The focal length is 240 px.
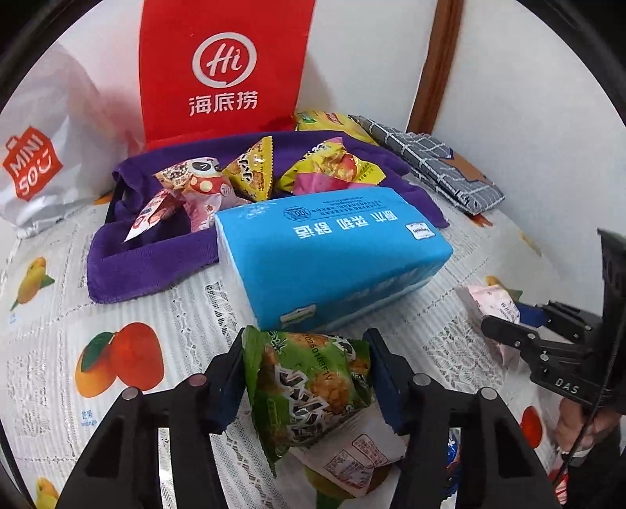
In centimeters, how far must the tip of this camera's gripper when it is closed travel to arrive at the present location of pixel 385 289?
5.4

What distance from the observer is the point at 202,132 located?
10.57 inches

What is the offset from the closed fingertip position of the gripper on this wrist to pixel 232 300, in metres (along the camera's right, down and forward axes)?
(-0.054, -0.014, 0.033)

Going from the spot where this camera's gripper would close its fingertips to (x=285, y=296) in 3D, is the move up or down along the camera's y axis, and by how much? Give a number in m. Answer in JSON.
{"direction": "up", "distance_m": 0.024}

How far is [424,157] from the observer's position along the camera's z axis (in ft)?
1.132

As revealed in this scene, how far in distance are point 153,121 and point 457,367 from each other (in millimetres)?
424

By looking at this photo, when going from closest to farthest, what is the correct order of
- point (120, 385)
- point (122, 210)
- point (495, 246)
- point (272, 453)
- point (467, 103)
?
point (272, 453) → point (120, 385) → point (122, 210) → point (495, 246) → point (467, 103)

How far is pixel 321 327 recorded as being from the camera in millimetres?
136

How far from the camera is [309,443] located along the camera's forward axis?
91mm

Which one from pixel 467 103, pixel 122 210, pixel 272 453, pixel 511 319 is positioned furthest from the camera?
pixel 467 103

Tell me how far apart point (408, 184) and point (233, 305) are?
0.239 m

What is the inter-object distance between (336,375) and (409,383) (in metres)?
0.030

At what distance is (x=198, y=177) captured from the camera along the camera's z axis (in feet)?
0.546

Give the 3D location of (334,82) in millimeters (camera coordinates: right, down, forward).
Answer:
(55, -413, 401)

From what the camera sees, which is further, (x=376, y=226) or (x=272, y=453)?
(x=376, y=226)

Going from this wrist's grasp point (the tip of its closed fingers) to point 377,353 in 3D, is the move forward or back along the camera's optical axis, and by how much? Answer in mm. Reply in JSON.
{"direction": "back", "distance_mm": 34}

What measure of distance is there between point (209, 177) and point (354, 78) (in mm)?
476

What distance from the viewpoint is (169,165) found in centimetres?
25.4

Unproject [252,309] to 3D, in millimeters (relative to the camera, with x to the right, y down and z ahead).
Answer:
(-24, 16, 103)

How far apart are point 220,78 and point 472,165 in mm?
576

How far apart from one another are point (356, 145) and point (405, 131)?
432 mm

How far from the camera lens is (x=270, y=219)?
0.447 feet

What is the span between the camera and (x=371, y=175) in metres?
0.229

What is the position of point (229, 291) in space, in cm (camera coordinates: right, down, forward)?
(-5.5, 1.4, 16.2)

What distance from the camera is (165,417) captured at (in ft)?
0.199

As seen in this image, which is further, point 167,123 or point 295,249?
point 167,123

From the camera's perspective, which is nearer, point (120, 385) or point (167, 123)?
point (120, 385)
